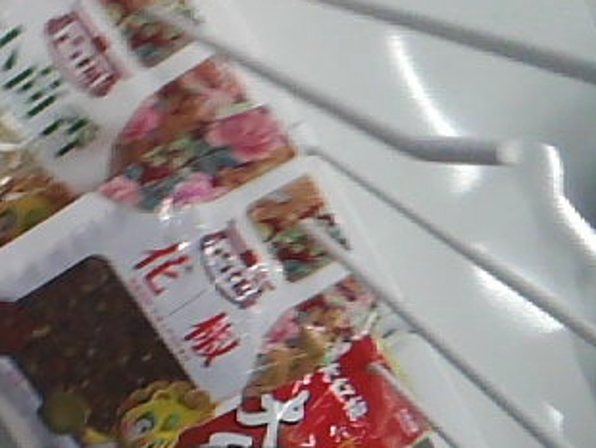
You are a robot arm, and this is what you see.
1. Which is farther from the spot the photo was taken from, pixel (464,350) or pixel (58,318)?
pixel (464,350)
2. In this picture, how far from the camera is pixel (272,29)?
50.3 centimeters
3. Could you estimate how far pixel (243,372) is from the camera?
45.7 centimeters
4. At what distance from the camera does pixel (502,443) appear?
67.4 centimeters
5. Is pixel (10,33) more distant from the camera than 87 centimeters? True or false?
false
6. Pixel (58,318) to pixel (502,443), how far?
37.2 centimeters
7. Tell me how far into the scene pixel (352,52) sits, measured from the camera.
52.6 centimeters
